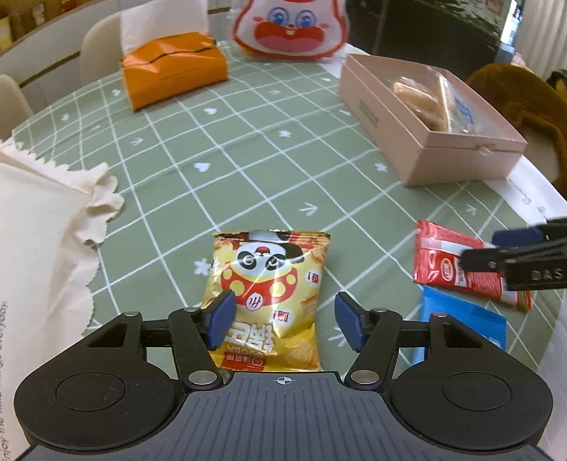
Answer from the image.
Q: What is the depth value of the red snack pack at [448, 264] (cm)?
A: 19.5 cm.
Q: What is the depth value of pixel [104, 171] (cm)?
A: 23.4 cm.
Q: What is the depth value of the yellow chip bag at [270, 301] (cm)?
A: 15.1 cm.
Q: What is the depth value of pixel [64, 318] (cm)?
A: 15.6 cm.
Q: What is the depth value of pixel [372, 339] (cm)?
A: 7.8 cm.
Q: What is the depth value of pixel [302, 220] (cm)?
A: 22.8 cm.
